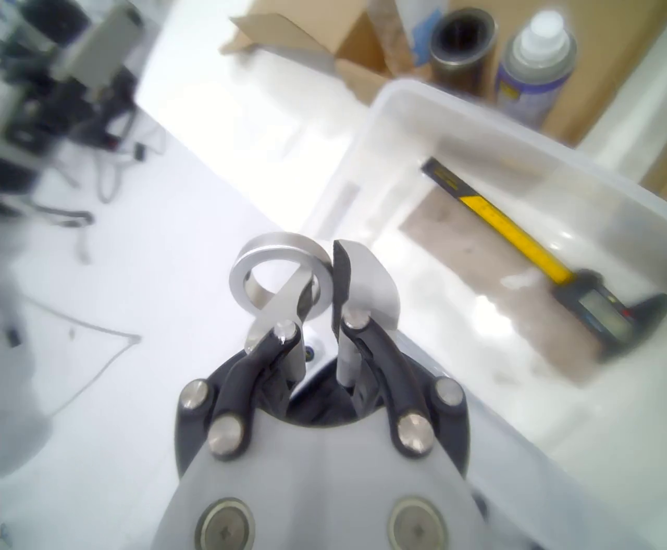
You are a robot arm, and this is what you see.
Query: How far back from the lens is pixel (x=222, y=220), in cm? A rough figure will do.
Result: 143 centimetres
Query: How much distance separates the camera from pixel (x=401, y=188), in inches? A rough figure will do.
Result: 11 inches
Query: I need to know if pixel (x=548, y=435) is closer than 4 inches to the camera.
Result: no
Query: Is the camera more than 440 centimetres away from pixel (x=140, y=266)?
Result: no
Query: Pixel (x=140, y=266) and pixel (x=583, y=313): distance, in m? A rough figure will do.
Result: 2.18 metres
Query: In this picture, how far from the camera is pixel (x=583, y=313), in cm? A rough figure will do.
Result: 18 centimetres
